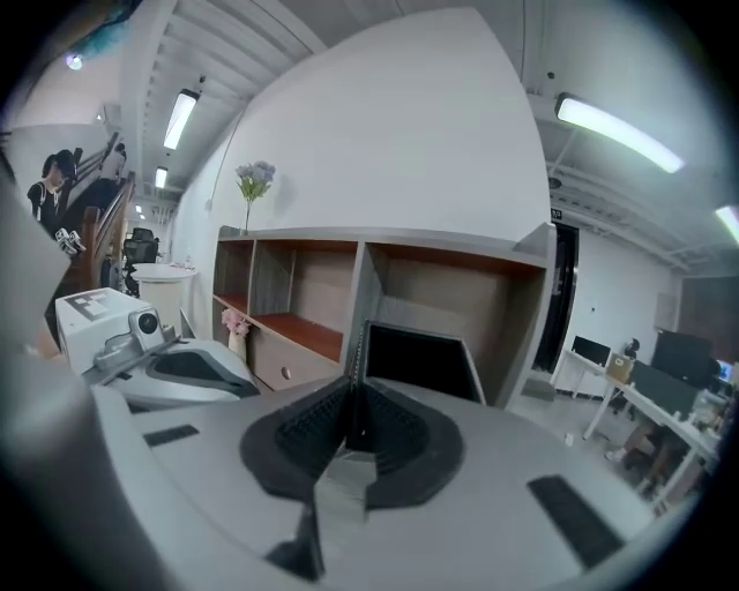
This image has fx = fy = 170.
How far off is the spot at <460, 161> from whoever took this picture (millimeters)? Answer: 303 mm or so.
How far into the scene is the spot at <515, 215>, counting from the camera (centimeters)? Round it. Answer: I'd estimate 26 cm.
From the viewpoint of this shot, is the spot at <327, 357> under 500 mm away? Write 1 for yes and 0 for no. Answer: 1
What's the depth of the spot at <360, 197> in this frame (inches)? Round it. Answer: 17 in, roughly.
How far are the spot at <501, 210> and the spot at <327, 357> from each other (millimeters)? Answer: It comes to 444 mm.
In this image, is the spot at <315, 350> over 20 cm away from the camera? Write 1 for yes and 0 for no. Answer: 1
